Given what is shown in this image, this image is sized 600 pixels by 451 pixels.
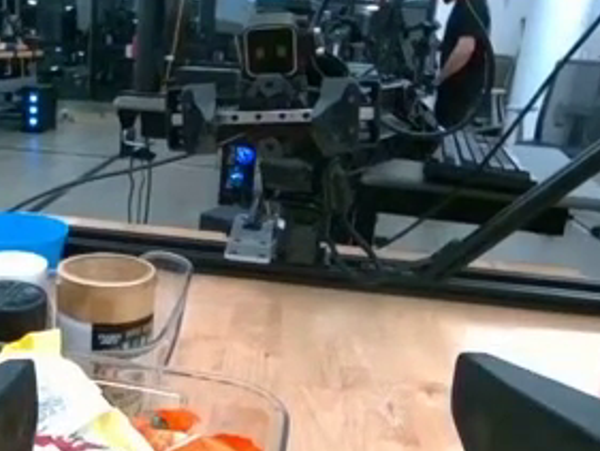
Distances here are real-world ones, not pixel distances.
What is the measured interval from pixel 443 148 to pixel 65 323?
2.887ft

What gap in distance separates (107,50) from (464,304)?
15.821ft

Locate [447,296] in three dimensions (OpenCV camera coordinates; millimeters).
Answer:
(153, 76, 774)

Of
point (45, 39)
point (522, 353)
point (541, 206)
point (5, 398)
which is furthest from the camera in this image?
point (45, 39)

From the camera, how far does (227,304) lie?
0.679 meters

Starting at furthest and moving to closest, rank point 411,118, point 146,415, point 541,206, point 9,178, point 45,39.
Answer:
point 45,39 → point 9,178 → point 411,118 → point 541,206 → point 146,415

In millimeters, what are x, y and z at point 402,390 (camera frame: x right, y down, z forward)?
(77, 127, 551)

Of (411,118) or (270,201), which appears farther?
(411,118)

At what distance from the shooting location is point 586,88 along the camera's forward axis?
5124mm

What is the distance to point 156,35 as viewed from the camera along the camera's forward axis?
1.178 meters

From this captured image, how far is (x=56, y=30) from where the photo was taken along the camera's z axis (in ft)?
16.547

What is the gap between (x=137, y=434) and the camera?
0.249 meters

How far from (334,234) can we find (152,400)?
51.0cm

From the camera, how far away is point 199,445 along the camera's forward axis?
265 millimetres

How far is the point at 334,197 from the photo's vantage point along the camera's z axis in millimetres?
751

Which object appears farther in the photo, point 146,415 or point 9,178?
point 9,178

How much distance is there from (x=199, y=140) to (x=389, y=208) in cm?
57.2

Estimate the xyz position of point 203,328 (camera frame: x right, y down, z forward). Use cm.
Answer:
(-8.7, 9.2, 61.4)

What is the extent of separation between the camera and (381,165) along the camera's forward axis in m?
1.119

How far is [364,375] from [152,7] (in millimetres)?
830

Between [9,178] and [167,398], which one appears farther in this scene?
[9,178]

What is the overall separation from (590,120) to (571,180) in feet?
15.375

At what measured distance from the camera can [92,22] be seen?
198.73 inches
